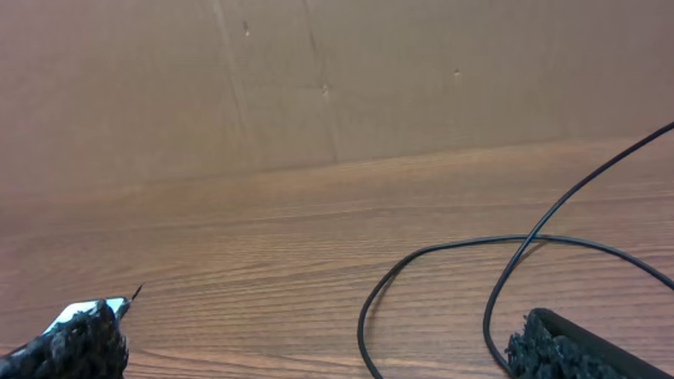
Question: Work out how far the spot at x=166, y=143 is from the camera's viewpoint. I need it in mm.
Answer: 702 mm

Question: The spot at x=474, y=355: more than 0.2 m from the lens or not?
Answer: Yes

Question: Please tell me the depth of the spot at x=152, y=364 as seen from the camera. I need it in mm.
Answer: 349 mm

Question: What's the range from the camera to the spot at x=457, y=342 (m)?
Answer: 0.309 m

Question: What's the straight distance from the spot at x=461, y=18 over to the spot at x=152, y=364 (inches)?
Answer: 20.6 in

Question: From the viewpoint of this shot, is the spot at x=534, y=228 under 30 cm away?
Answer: No

